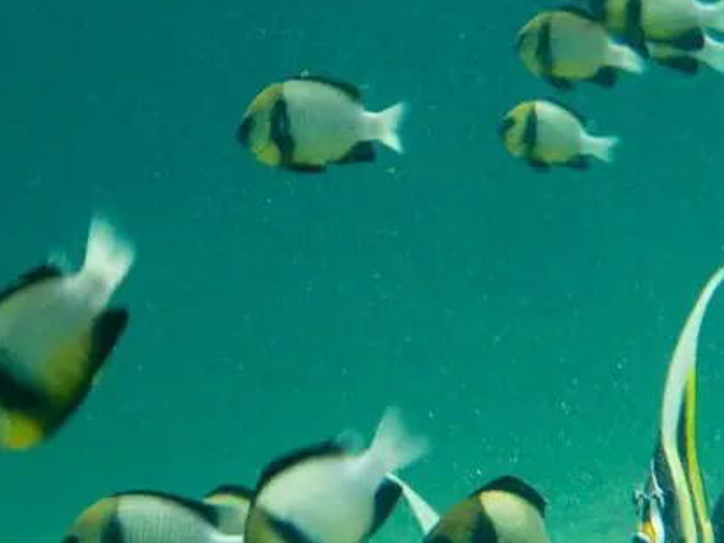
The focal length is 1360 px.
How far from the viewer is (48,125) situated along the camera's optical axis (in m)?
41.3

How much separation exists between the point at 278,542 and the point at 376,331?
4050cm

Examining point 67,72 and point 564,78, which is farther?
point 67,72

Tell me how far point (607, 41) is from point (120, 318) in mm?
4104

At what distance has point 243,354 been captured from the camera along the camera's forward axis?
38.0 metres

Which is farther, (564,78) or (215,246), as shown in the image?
(215,246)

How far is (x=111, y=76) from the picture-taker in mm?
41399

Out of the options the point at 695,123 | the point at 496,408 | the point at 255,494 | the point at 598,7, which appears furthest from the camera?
the point at 695,123

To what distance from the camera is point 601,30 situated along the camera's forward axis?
17.6ft

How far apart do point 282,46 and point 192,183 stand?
5.38 metres

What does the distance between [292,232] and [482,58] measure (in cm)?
816

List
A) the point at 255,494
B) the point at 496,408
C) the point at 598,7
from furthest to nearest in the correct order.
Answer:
the point at 496,408
the point at 598,7
the point at 255,494

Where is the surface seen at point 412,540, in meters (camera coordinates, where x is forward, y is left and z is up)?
(17.35, -0.66, -3.41)

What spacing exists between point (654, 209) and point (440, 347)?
11563mm

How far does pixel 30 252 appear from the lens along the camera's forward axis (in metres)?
44.4

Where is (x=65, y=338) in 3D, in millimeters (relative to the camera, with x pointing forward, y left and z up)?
(1621, 341, -77)

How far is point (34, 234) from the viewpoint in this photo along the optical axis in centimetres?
4328

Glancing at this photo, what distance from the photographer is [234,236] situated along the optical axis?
43.3m

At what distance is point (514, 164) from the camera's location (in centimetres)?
4255

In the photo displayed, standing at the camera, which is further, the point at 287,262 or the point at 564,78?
the point at 287,262

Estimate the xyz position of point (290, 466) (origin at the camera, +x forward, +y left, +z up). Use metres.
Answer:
(1.90, 0.10, -0.27)

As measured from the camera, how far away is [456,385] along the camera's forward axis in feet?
133

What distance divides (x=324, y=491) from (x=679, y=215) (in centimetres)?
5025
